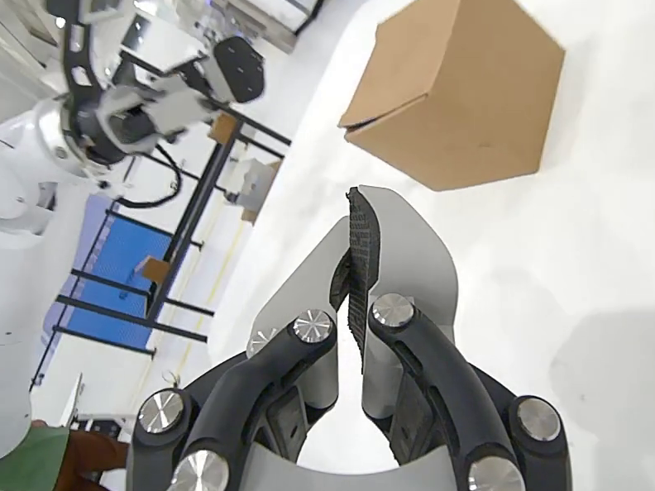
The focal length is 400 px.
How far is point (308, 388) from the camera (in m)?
0.082
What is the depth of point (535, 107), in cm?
20.6
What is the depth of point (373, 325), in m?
0.085
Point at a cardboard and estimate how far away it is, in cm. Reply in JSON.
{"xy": [456, 90], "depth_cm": 17.9}
